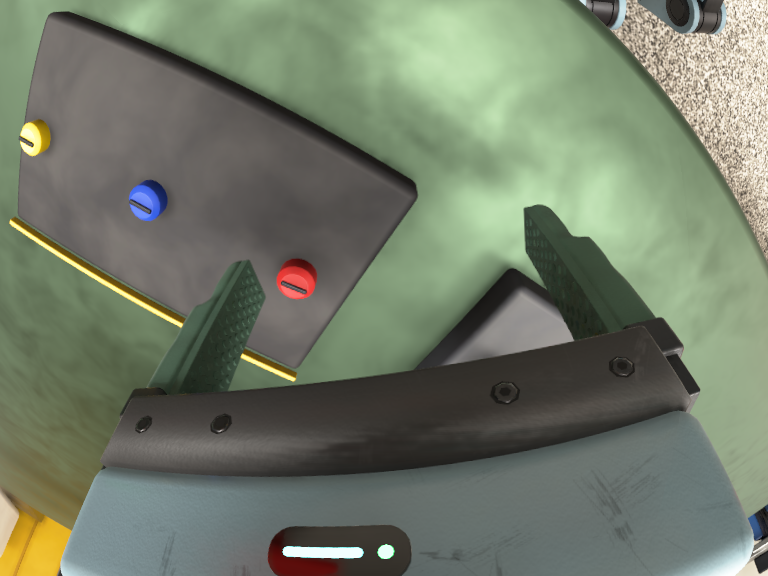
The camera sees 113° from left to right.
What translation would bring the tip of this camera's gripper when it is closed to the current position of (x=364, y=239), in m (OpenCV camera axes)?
(-0.010, -0.010, 0.036)

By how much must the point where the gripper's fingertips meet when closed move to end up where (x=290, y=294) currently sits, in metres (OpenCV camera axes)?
(-0.048, 0.017, 0.041)

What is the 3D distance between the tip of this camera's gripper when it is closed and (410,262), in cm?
6.7

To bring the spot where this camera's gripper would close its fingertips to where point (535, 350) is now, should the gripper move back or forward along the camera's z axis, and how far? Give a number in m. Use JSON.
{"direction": "back", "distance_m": 0.088}

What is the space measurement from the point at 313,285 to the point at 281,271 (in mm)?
18

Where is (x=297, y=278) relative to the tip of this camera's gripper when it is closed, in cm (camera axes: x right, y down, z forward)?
(-4.3, 0.9, 3.6)

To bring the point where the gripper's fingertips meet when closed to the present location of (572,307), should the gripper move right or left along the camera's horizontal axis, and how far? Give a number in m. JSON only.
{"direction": "right", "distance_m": 0.053}

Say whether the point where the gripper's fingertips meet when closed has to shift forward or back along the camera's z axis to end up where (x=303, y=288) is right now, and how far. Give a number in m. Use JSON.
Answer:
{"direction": "forward", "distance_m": 0.039}

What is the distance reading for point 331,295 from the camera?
207 millimetres

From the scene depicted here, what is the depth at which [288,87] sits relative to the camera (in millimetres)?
164

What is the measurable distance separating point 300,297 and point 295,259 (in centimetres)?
1.9

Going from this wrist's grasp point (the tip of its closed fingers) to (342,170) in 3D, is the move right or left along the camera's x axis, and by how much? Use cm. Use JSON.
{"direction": "left", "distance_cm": 1.9}

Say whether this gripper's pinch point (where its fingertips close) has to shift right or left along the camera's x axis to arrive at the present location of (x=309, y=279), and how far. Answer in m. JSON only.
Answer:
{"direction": "left", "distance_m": 0.038}

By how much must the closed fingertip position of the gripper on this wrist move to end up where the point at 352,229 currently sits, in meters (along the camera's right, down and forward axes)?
(-0.016, -0.015, 0.033)

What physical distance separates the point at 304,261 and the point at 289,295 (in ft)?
0.062

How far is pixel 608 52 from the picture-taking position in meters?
0.146

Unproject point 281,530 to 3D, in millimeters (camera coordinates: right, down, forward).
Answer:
(-14, 33, 44)

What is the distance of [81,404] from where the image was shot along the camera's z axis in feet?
1.053

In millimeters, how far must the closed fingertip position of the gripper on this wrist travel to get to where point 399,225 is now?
57

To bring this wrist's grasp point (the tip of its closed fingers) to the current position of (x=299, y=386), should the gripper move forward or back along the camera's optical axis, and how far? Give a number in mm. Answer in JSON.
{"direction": "back", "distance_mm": 83}
